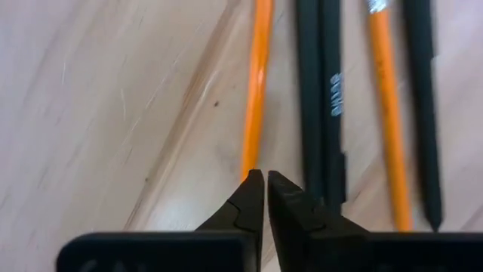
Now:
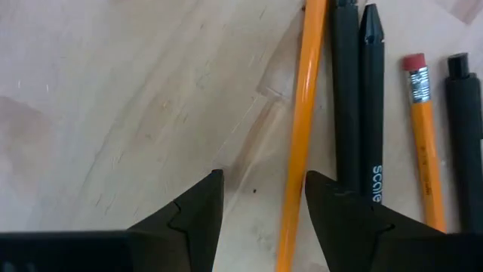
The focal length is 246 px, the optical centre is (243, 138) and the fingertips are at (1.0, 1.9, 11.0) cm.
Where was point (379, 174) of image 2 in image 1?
[337, 84]
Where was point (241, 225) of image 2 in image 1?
[202, 144]
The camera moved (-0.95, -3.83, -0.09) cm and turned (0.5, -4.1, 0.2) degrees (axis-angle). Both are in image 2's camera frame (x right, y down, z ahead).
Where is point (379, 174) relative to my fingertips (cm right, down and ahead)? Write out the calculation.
Match in image 1: (337, 84)
Lens distortion: small
Corrected for the turn = (337, 84) rotated by (-0.5, 4.1, -0.2) degrees = (357, 84)
Disparity in y = 84 − 174 = -90 px
Pixels from centre = 84 − 138 = -54 px
Depth = (focal length × move down − pixels from centre × move ahead) ÷ disparity = (246 × (-3.83) − (-54) × (-0.09)) ÷ (-90) = (-942.18 − 4.86) ÷ (-90) = -947.04 ÷ (-90) = 10.5 cm
Right of the camera = (x − centre x) × depth ÷ focal length = (379 − 243) × 10.5 ÷ 246 = 5.8 cm
Down from the camera = (y − centre y) × depth ÷ focal length = (174 − 138) × 10.5 ÷ 246 = 1.5 cm
From the fingertips = (right, down, depth) − fingertips = (5.8, 1.5, 10.5) − (1.0, 1.9, 11.0) = (4.8, -0.4, -0.5) cm
Would closing now pinch that exact spot? maybe
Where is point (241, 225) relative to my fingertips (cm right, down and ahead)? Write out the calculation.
Match in image 1: (202, 144)
Lens distortion: small
Corrected for the turn = (202, 144) rotated by (-0.5, 4.1, -0.2) degrees = (220, 146)
Disparity in y = 146 − 225 = -79 px
Pixels from centre = 146 − 138 = 8 px
Depth = (focal length × move down − pixels from centre × move ahead) ÷ disparity = (246 × (-3.83) − 8 × (-0.09)) ÷ (-79) = (-942.18 − (-0.72)) ÷ (-79) = -941.46 ÷ (-79) = 11.9 cm
Right of the camera = (x − centre x) × depth ÷ focal length = (241 − 243) × 11.9 ÷ 246 = -0.1 cm
Down from the camera = (y − centre y) × depth ÷ focal length = (225 − 138) × 11.9 ÷ 246 = 4.2 cm
From the fingertips = (right, down, depth) − fingertips = (-0.1, 4.2, 11.9) − (1.0, 1.9, 11.0) = (-1.1, 2.3, 0.9) cm
Would closing now pinch that exact spot? no
